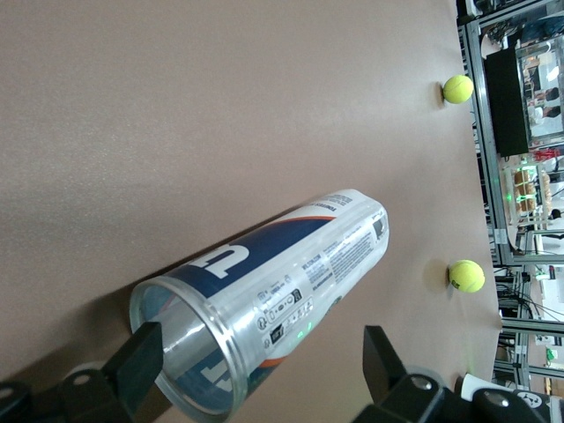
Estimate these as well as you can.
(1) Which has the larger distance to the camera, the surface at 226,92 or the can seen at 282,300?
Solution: I'd go with the surface at 226,92.
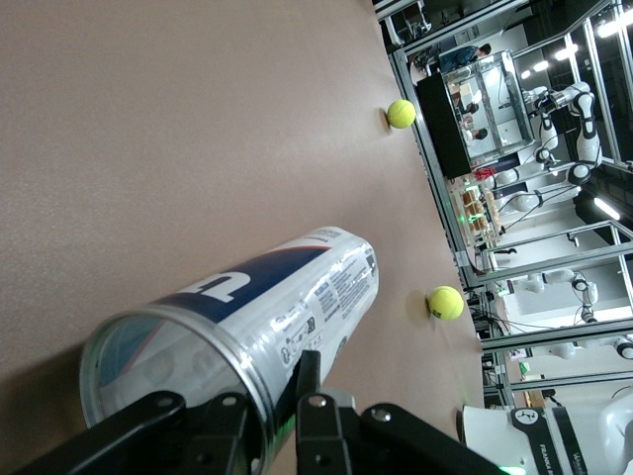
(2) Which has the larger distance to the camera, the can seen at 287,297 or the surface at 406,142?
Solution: I'd go with the surface at 406,142.
